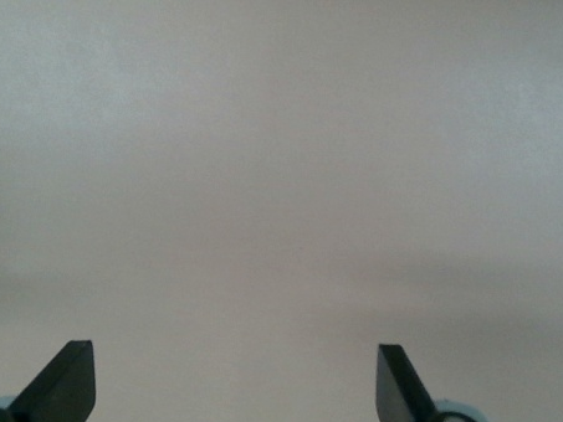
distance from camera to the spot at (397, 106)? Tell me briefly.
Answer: The camera is separated from the spot at (397, 106) by 0.555 m.
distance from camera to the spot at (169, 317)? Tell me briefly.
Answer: The camera is separated from the spot at (169, 317) by 0.583 m.
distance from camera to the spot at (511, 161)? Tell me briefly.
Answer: The camera is separated from the spot at (511, 161) by 0.562 m.
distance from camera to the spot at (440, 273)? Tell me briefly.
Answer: The camera is separated from the spot at (440, 273) by 0.578 m.
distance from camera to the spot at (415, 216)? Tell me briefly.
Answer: The camera is separated from the spot at (415, 216) by 0.570 m.
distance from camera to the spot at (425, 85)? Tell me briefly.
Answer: The camera is separated from the spot at (425, 85) by 0.552 m.
